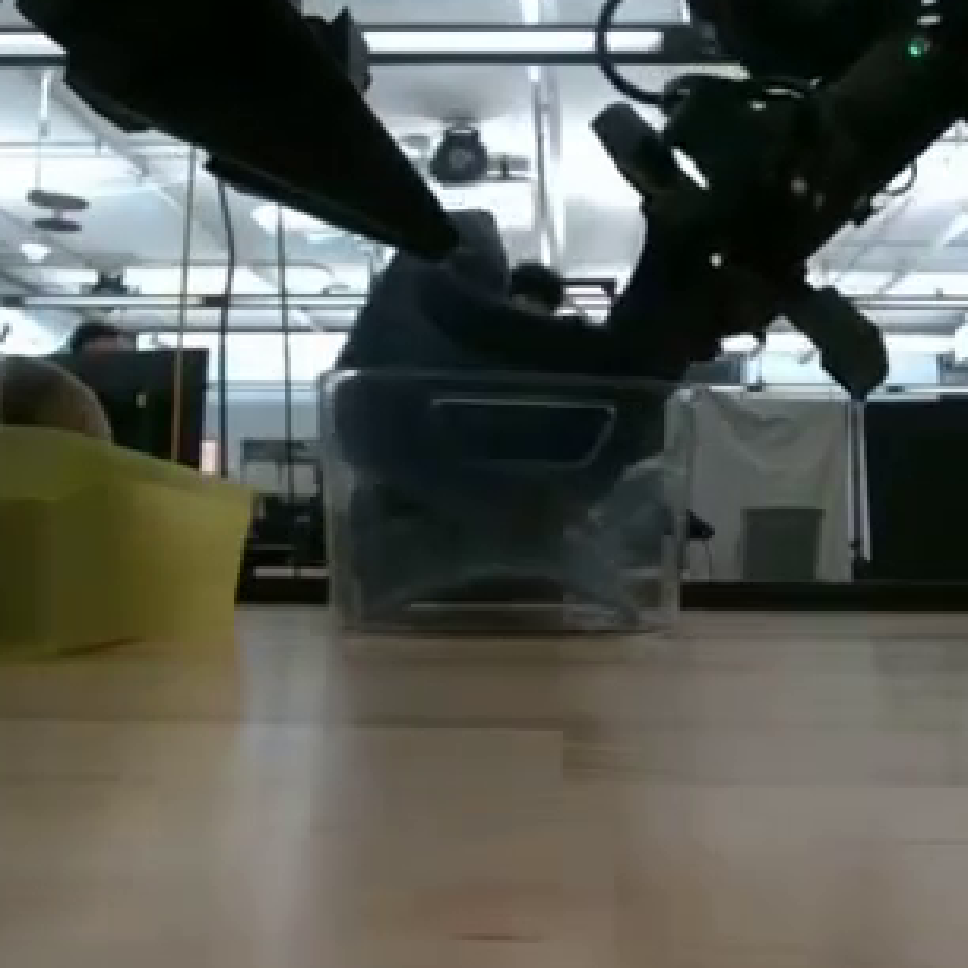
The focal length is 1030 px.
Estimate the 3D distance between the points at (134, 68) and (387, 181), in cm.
5.8
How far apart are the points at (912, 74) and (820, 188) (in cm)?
8.6
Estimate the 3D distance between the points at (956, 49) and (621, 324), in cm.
18.6
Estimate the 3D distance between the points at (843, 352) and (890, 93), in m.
0.12
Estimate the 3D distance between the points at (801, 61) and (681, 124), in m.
0.10
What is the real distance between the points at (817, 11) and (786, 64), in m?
0.03
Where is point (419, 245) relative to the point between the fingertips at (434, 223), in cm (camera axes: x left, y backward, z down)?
0.6, -1.7, 0.2
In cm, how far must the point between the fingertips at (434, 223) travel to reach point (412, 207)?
2.1
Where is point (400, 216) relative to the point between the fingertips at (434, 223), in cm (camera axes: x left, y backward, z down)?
0.5, 2.1, 0.3
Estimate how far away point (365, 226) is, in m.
0.28
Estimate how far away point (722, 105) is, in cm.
40.6
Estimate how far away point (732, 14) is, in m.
0.48
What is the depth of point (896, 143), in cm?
45.2
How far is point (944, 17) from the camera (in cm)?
47.4
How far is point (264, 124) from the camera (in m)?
0.23
